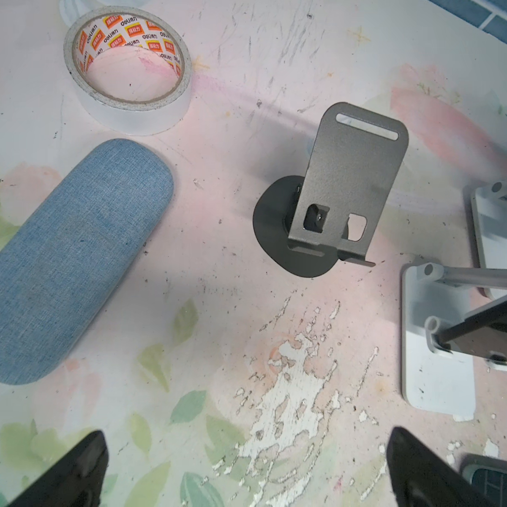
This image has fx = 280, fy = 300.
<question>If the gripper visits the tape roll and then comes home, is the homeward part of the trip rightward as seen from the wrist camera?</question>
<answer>Yes</answer>
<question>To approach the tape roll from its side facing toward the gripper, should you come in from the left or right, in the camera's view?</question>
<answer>Right</answer>
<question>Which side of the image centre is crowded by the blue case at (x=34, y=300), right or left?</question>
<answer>Left</answer>
